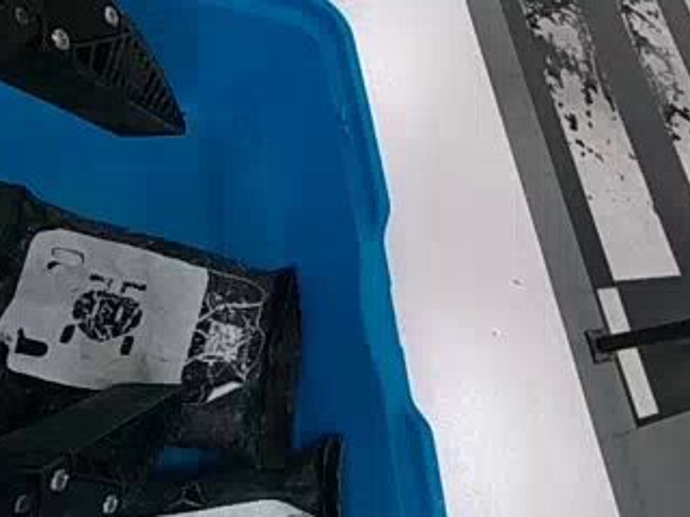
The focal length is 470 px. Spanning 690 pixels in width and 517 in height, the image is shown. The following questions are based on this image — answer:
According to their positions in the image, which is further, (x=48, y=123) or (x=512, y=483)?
(x=512, y=483)

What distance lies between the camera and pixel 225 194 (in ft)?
0.83

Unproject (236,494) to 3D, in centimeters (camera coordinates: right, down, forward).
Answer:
(-4.1, 8.9, 17.7)

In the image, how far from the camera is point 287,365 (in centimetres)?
21.0

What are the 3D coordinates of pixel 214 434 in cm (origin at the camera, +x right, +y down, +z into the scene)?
(-5.2, 7.0, 18.6)

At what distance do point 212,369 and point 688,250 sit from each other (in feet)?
7.02

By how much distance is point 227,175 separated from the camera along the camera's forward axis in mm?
258

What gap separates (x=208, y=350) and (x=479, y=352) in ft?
0.57

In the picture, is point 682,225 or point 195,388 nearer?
point 195,388

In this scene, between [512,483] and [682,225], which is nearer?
[512,483]

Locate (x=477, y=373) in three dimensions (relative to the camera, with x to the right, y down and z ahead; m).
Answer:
(0.081, 0.071, 0.286)

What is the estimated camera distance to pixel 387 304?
19.5 cm

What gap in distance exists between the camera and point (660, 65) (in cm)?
221.8

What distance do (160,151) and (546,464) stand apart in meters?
0.29

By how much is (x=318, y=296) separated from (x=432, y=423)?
10.6 centimetres

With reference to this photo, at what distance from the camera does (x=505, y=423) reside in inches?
11.13

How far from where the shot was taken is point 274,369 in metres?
0.20

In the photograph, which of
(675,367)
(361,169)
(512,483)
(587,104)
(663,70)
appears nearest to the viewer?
(361,169)

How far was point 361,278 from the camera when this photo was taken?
7.68 inches

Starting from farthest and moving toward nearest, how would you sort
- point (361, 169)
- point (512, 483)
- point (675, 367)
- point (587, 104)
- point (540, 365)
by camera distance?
1. point (587, 104)
2. point (675, 367)
3. point (540, 365)
4. point (512, 483)
5. point (361, 169)

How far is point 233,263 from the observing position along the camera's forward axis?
0.680 ft

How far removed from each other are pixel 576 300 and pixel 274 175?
4.671ft

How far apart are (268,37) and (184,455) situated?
7.87 inches
